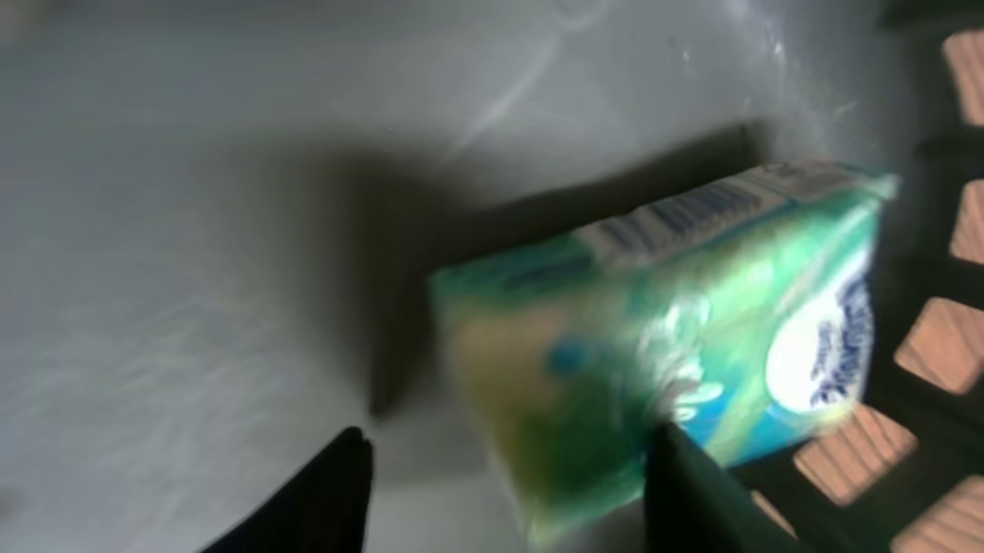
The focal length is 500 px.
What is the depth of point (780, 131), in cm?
9.7
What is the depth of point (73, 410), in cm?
9.2
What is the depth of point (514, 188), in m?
0.092
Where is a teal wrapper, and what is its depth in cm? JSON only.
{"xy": [681, 314], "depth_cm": 7.2}
